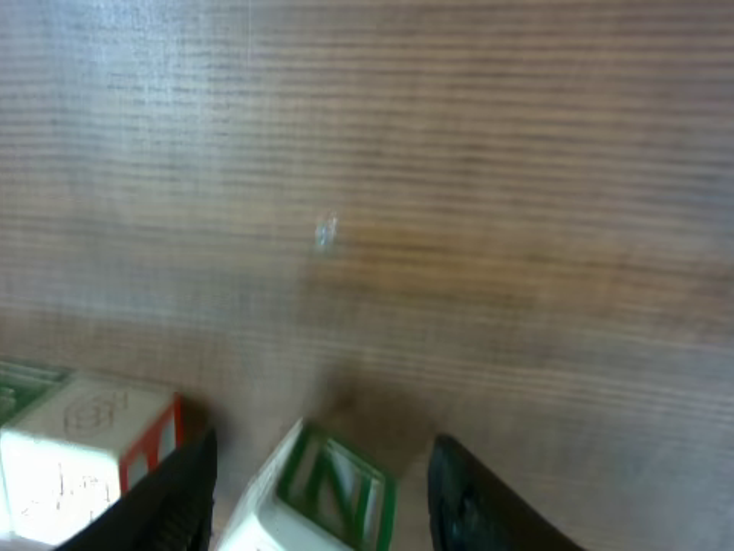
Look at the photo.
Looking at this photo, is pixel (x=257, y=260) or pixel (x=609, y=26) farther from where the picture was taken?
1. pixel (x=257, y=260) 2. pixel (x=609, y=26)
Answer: 1. pixel (x=257, y=260)
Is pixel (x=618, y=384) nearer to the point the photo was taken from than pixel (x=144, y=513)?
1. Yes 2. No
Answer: 2. No
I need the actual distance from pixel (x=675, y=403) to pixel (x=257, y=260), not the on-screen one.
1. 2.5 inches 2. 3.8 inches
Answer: 2. 3.8 inches
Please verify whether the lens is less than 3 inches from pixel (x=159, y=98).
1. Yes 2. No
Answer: 2. No
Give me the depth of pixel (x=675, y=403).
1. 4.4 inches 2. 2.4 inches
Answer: 1. 4.4 inches
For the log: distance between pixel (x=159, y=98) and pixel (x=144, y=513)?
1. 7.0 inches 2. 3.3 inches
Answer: 2. 3.3 inches
